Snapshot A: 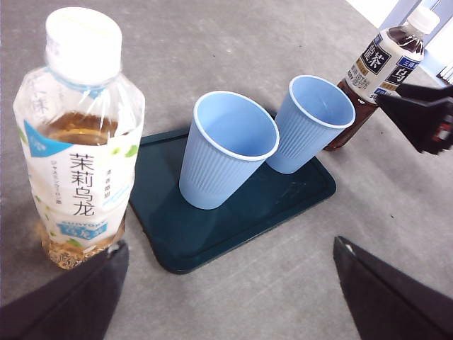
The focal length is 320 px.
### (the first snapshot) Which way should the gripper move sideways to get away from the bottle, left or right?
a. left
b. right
b

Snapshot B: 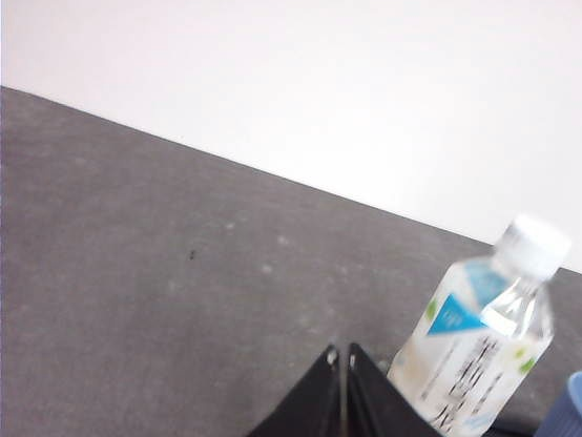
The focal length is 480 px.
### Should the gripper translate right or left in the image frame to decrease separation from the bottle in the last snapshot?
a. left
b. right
b

